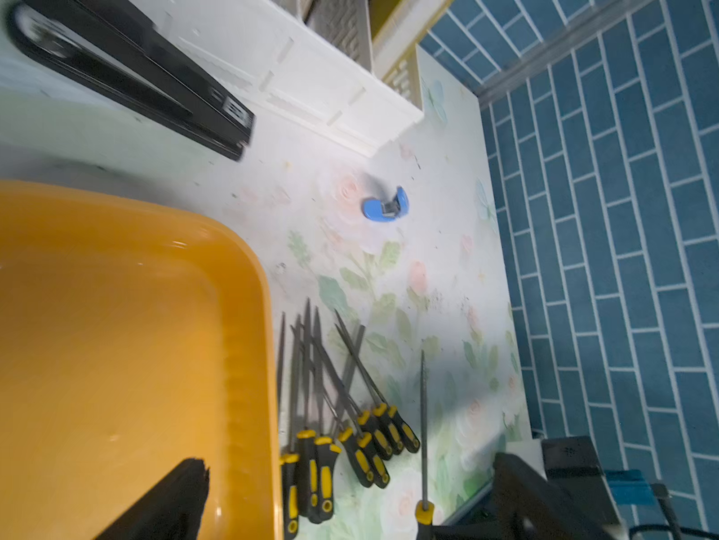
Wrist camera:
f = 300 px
(1) Find: distance between gripper tips and the shallow yellow-orange plastic storage box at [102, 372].
Solution: That's about 0.187 m.
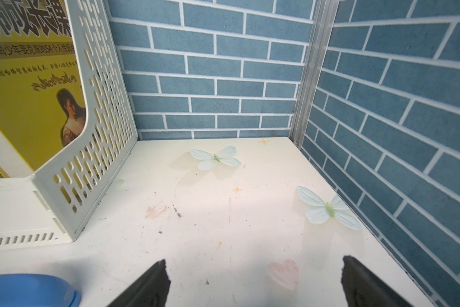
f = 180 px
(2) Find: distance between gripper tips and the small blue stapler.
Solution: That's about 0.178 m.
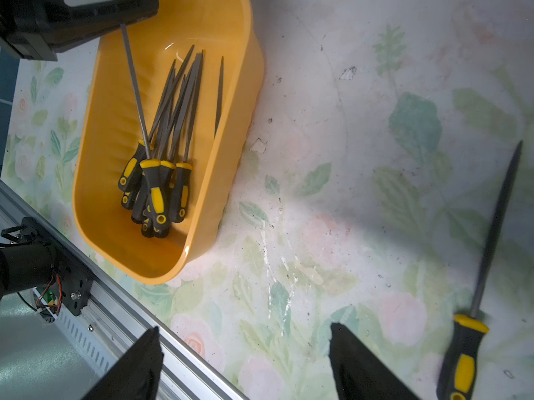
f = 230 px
(3) Find: distance between gripper tips and the shallow yellow-orange plastic storage box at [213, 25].
Solution: That's about 0.273 m.
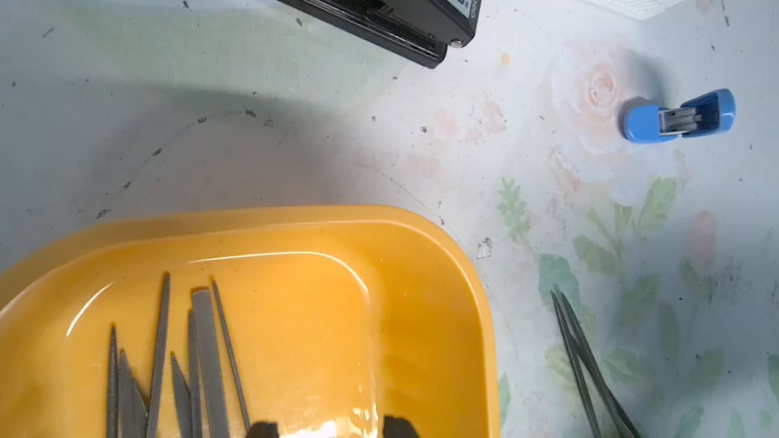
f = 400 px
(4) Find: distance between gripper tips and the small blue staple remover.
Solution: That's about 0.311 m.
